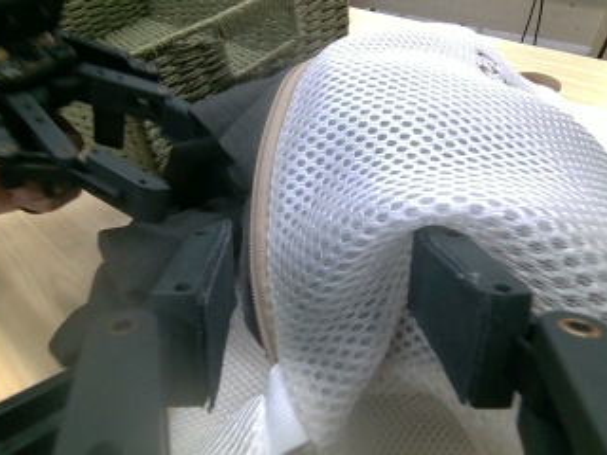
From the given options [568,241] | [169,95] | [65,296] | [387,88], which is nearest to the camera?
[568,241]

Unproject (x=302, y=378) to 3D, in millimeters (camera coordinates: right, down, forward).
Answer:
(0, 37, 102)

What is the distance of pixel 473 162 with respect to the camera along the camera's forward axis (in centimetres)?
9.9

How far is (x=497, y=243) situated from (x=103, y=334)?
0.265 ft

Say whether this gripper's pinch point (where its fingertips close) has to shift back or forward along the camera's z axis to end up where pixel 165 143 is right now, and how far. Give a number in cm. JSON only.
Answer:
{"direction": "forward", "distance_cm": 20.2}

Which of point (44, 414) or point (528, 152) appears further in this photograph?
point (528, 152)

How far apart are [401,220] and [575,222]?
3.8 centimetres

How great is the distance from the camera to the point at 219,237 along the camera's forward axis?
0.298ft

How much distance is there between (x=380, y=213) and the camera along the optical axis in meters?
0.092

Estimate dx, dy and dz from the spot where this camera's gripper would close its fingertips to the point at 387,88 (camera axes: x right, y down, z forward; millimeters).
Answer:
(19, -44, 0)

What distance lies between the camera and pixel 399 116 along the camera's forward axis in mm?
106

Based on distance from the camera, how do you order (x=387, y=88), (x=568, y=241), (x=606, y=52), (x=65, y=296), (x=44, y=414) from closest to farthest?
1. (x=44, y=414)
2. (x=568, y=241)
3. (x=387, y=88)
4. (x=65, y=296)
5. (x=606, y=52)

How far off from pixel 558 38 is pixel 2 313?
1.598 meters

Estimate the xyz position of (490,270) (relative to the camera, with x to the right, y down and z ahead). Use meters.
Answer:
(0.034, 0.008, 0.076)

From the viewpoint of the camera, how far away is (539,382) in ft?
0.212

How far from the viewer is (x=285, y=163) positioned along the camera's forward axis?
12.0cm

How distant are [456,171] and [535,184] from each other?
0.018 m

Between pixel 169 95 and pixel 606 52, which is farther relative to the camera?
pixel 606 52

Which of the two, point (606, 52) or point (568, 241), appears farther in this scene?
point (606, 52)

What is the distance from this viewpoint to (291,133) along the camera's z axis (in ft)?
0.407

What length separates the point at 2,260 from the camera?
0.309 m

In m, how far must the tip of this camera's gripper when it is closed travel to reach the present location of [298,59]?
0.322

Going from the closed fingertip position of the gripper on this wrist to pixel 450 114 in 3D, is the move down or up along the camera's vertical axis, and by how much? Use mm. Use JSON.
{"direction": "up", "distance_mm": 34}

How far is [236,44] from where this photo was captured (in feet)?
1.097

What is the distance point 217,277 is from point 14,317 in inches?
10.58

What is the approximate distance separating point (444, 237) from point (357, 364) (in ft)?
0.118

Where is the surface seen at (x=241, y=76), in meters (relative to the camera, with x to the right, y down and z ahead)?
(-0.052, -0.126, 0.342)
